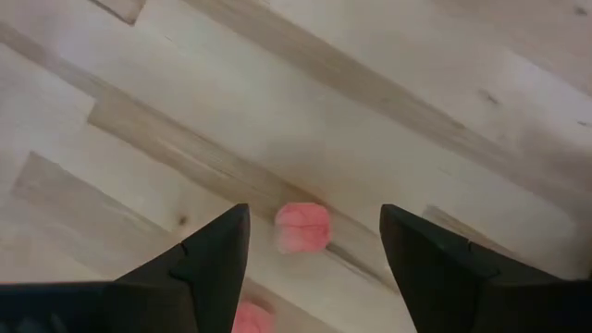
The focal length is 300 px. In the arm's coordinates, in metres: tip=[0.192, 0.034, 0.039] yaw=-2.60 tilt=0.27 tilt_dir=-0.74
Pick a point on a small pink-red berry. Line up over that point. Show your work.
Small pink-red berry: pixel (302, 227)
Going straight down, the gripper lands at: (322, 190)
Gap right in the picture ≈ -0.010 m
Gap up in the picture ≈ -0.016 m
Picture right, in the arm's axes = (cos(yaw), sin(yaw)) = (cos(-2.60), sin(-2.60)) = (-0.857, -0.516)
Picture up, in the arm's axes = (-sin(yaw), cos(yaw)) = (0.516, -0.857)
Move = gap right × picture right + gap up × picture up = -0.010 × (-0.857, -0.516) + (-0.016) × (0.516, -0.857) = (0.000, 0.019) m
New position = tip + move = (0.192, 0.034) + (0.000, 0.019) = (0.192, 0.053) m
Distance to move = √(0.000² + 0.019²) = 0.019 m
Lined up before the move (within 0.02 m)? 0.019 < 0.02, so yes
